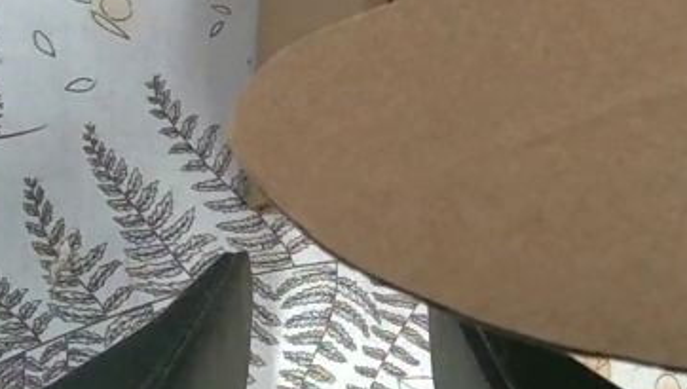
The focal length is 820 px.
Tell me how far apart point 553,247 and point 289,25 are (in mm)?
119

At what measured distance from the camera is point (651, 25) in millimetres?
85

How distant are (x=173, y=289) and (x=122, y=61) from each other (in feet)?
0.18

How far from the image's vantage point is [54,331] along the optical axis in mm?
177

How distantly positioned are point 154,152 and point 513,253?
0.421 ft

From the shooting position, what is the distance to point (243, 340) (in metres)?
0.14

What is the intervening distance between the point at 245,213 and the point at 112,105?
0.132 ft

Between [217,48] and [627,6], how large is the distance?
132 mm

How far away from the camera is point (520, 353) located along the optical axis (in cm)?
10.0

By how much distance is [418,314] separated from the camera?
0.701 feet

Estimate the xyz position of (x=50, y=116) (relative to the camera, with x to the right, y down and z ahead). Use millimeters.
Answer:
(-66, -18, 183)

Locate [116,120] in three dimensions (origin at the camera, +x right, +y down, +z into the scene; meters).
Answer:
(-0.052, -0.017, 0.189)

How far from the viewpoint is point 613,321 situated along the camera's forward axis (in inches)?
2.92

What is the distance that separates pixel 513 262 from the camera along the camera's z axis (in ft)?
0.26

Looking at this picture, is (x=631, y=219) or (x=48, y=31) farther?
(x=48, y=31)

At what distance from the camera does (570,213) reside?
0.08 meters

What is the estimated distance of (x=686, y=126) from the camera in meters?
0.08

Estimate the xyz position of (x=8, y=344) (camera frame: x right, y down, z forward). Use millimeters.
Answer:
(-70, 31, 172)

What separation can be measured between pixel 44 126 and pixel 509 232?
133 mm
